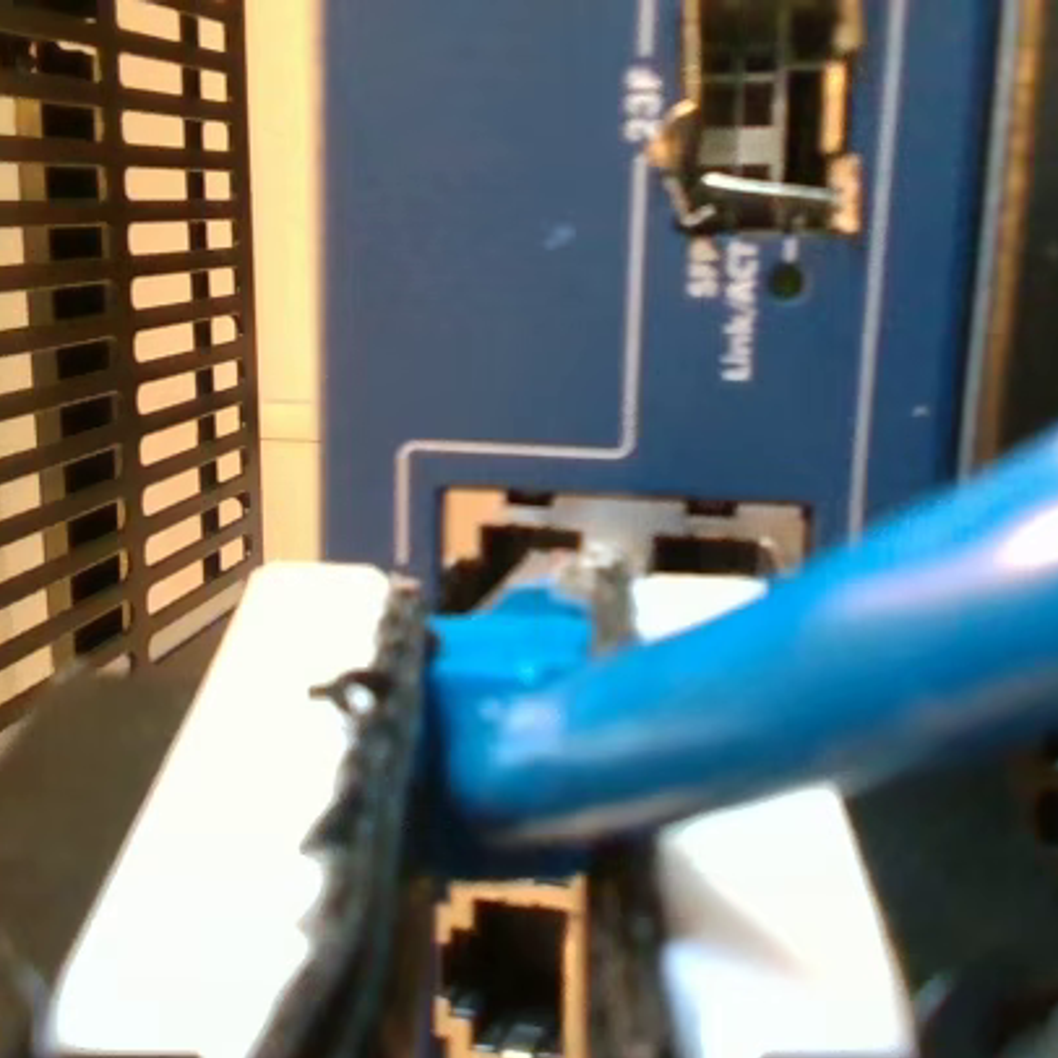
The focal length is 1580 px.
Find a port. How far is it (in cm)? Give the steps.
Position in the image: (751, 155)
Edge pixels: (668, 117), (848, 117)
Apparent size = 848 - 668 = 180 px
Real size ≈ 1.1 cm
Distance = focal length * real size / apparent size = 1580 * 1.1 / 180 = 9.7 cm
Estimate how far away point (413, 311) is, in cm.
10.8
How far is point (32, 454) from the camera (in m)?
0.376
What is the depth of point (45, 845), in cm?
7.7
